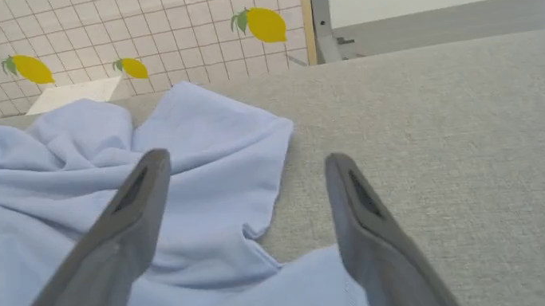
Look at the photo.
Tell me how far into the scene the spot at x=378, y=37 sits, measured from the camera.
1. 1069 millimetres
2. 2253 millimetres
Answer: 1
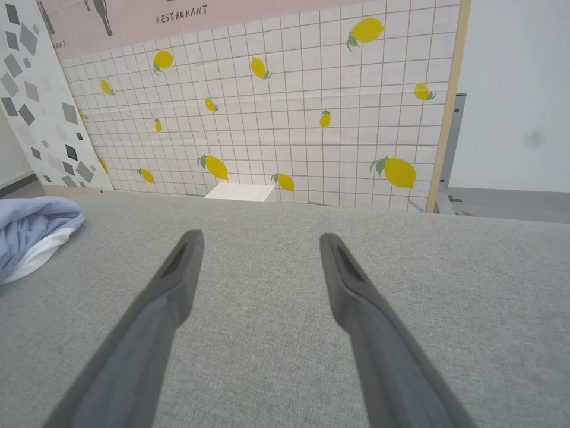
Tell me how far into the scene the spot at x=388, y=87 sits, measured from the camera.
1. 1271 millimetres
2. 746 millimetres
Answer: 2
